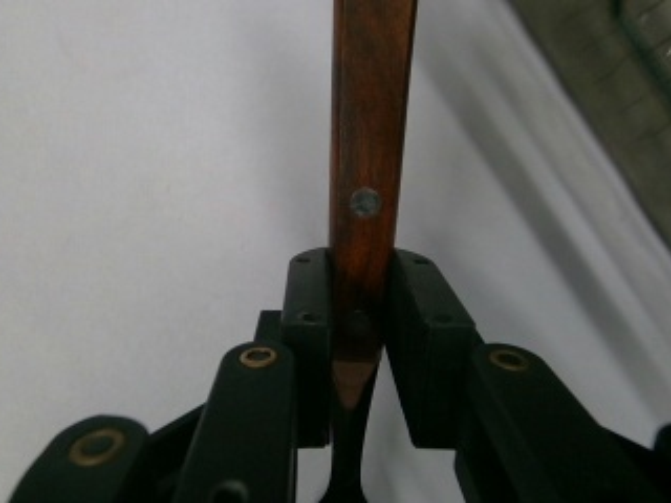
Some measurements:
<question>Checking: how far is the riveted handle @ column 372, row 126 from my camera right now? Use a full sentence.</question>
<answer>Relative to the camera, the riveted handle @ column 372, row 126 sits at a depth of 83 mm.</answer>
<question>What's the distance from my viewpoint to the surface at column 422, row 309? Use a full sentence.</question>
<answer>The camera sees the surface at column 422, row 309 at a depth of 75 mm.</answer>
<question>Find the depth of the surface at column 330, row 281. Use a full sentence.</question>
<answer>Looking through the camera, the surface at column 330, row 281 is about 90 mm away.</answer>
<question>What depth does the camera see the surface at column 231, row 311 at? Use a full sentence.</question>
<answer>From the look of it, the surface at column 231, row 311 is 135 mm from the camera.</answer>
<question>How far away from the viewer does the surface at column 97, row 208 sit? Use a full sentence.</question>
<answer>The surface at column 97, row 208 has a depth from the camera of 135 mm.</answer>
